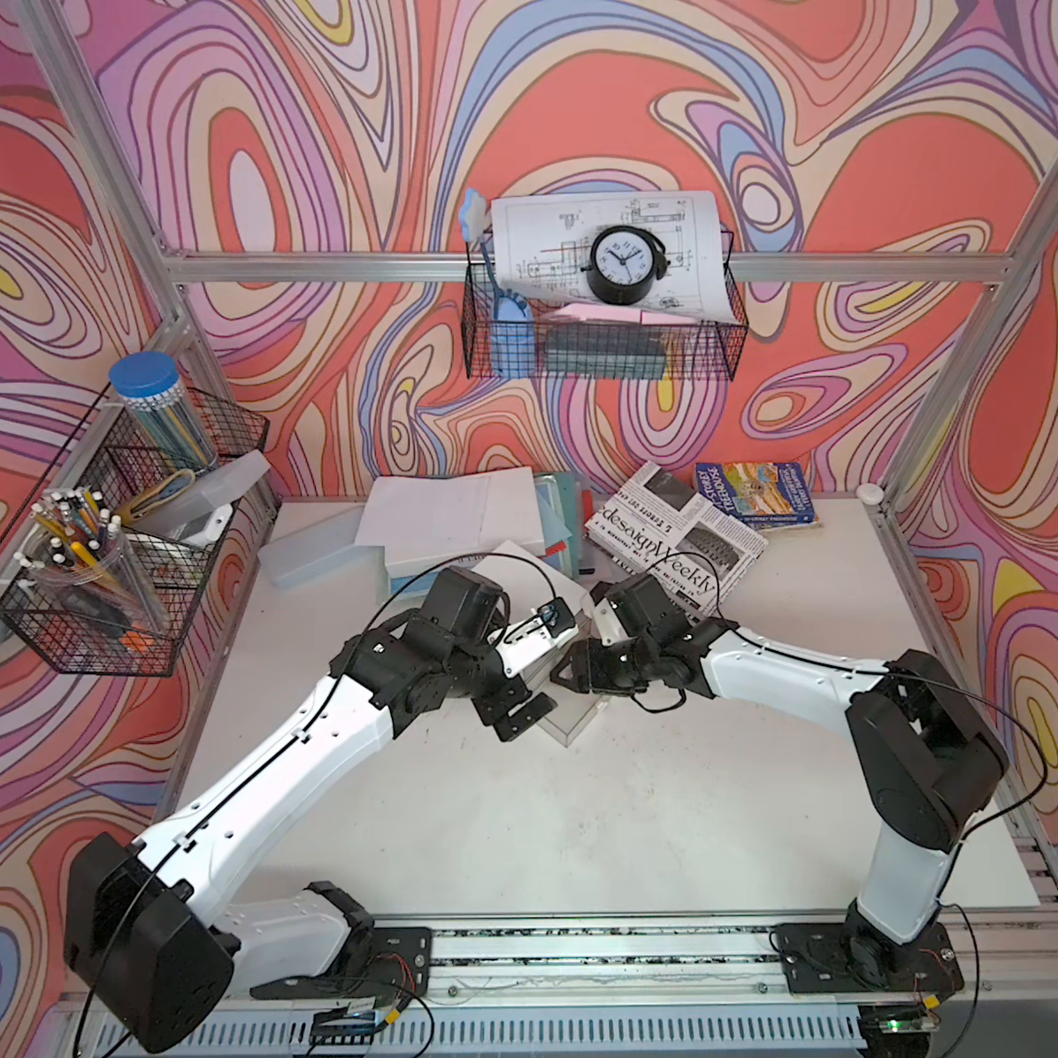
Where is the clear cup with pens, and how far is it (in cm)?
(76, 544), 57.1 cm
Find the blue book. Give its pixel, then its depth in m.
(772, 494), 1.164 m
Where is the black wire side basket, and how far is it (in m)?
(104, 568), 0.626 m
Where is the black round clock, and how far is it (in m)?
(625, 262), 0.812 m
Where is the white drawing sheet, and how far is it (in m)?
(540, 242), 0.853 m
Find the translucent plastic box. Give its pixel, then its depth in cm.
(310, 541), 116.1 cm
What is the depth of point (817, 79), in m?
0.775
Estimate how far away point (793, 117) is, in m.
0.805
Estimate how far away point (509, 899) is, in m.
0.799
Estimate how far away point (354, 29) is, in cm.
73.4
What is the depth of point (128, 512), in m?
0.732
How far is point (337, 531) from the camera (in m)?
1.162
